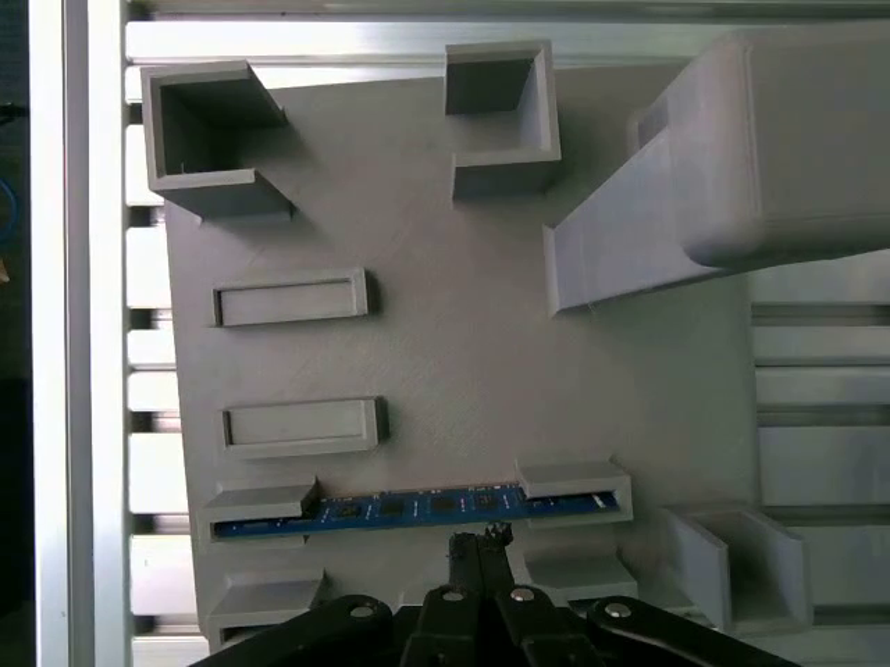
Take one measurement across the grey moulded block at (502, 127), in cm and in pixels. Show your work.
Real span ≈ 4.9 cm
Endpoints: (495, 43), (508, 194)
Span in pixels = √((508 - 495)² + (194 - 43)²) = 152 px
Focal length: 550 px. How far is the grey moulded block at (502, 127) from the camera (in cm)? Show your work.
Distance from the camera = focal length · real span / span in pixels = 550 · 4.9 / 152 = 17.7 cm
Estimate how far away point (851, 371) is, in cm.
21.6
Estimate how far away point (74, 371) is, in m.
0.212
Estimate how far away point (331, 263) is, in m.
0.205
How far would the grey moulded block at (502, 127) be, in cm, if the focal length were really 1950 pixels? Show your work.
Distance from the camera = focal length · real span / span in pixels = 1950 · 4.9 / 152 = 62.9 cm
